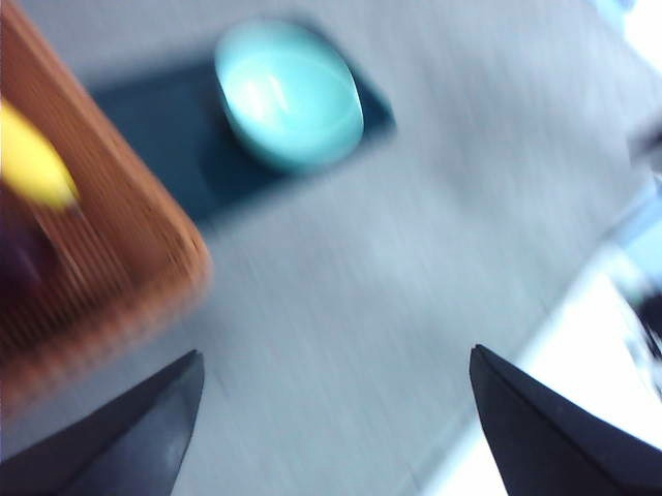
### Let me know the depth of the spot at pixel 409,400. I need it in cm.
Roughly 37.3 cm from the viewpoint.

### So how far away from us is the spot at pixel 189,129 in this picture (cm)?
About 40.5 cm.

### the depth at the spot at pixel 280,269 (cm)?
Close to 38.0 cm.

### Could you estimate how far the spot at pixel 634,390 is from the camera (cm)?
That's 46.2 cm.

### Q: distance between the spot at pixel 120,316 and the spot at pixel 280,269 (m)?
It comes to 0.140 m.

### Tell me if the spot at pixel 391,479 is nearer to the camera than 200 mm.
No.

